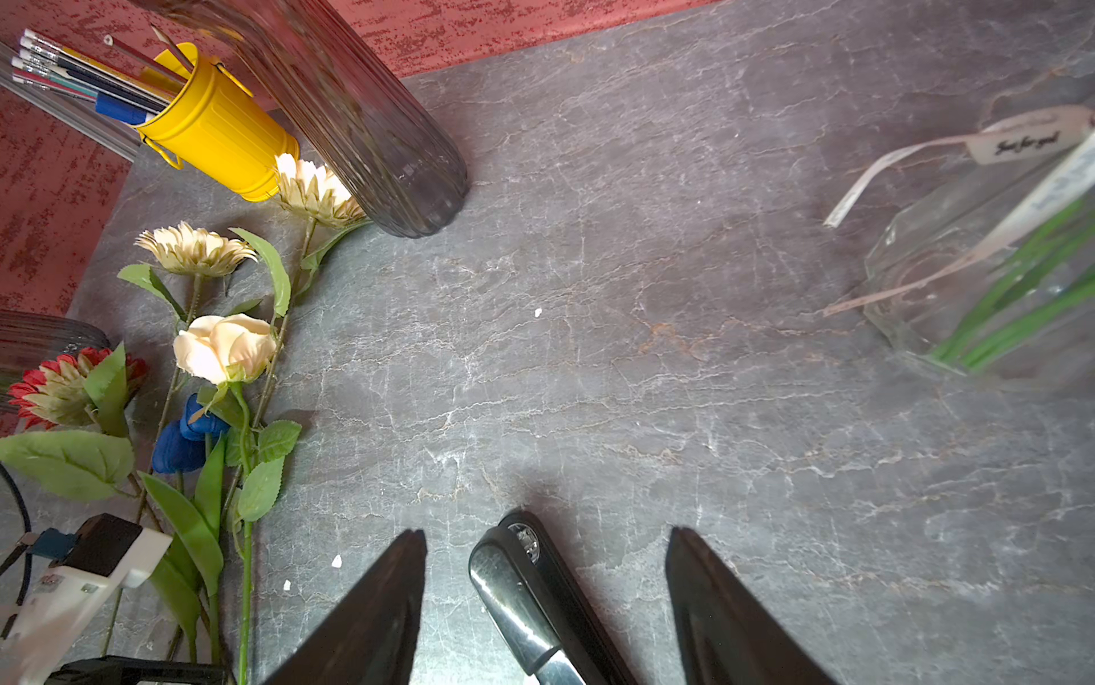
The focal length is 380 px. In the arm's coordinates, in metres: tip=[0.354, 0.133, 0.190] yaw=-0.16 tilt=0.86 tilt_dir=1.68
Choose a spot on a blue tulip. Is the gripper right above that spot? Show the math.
Blue tulip: pixel (178, 450)
Where the gripper would land: (622, 514)
Error right in the image ~ -0.394 m
Error up in the image ~ 0.043 m
Image right, in the arm's axes = (cos(yaw), sin(yaw)) = (cos(-0.16), sin(-0.16)) = (0.987, -0.159)
Image up, in the arm's axes = (-sin(yaw), cos(yaw)) = (0.159, 0.987)
Move = error right * image right + error up * image up = -0.394 * (0.987, -0.159) + 0.043 * (0.159, 0.987) = (-0.382, 0.105) m
Target = tip + move = (0.354, 0.133) + (-0.382, 0.105) = (-0.028, 0.238) m
Distance to move = sqrt((-0.382)**2 + 0.105**2) = 0.396 m
Lined up (within 0.02 m)? 0.396 >= 0.02, so no
